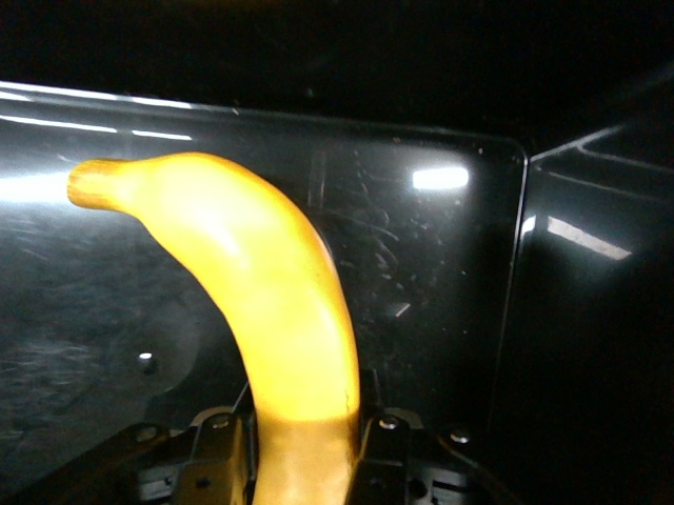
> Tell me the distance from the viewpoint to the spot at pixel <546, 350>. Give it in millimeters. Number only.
149
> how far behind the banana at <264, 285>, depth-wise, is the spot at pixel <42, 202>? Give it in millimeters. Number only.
58
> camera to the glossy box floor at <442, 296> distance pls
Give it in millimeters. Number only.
170
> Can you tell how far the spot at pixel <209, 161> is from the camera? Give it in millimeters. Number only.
113
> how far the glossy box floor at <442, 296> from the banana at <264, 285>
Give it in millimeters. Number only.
89
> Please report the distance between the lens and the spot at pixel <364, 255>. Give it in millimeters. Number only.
168
